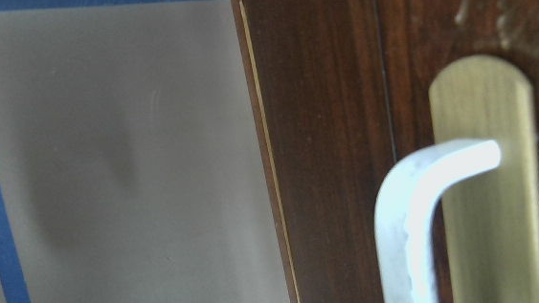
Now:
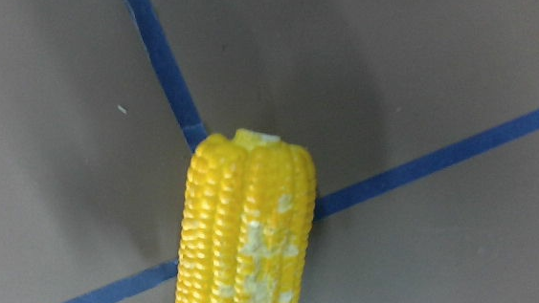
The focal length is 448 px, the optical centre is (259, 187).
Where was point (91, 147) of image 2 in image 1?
out of view
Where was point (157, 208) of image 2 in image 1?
out of view
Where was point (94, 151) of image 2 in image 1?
out of view
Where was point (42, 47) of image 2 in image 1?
out of view
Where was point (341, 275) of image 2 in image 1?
out of view
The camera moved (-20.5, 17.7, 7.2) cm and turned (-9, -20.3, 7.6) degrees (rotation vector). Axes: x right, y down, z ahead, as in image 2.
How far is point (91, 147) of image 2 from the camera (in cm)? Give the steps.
Same point in image 1: out of view, so can't triangulate
Estimated depth ≈ 20.3 cm
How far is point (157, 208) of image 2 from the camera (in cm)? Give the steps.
Same point in image 1: out of view, so can't triangulate
Estimated depth ≈ 21.3 cm
